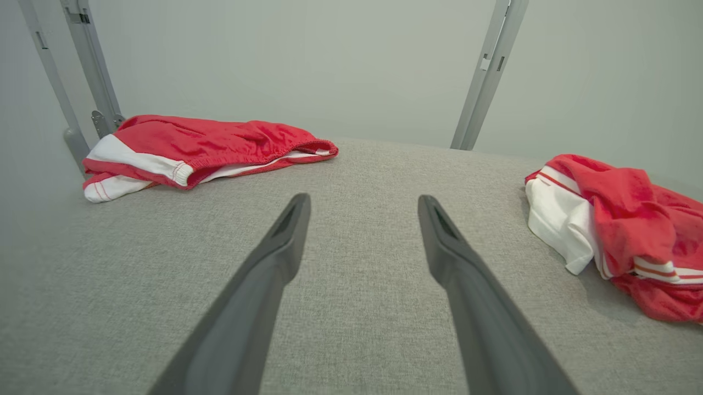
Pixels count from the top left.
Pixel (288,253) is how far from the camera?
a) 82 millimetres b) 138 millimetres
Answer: a
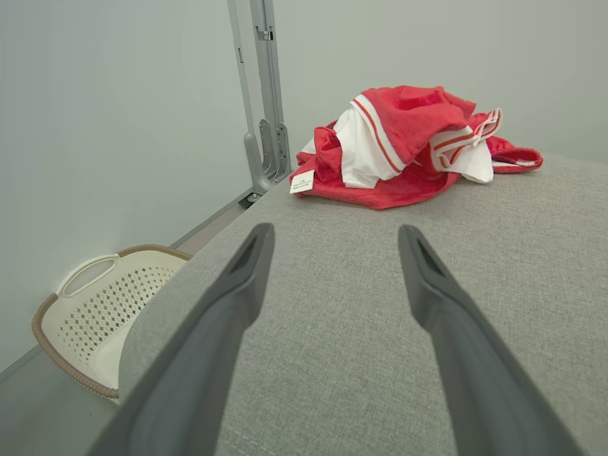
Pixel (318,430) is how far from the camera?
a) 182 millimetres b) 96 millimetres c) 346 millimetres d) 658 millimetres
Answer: a
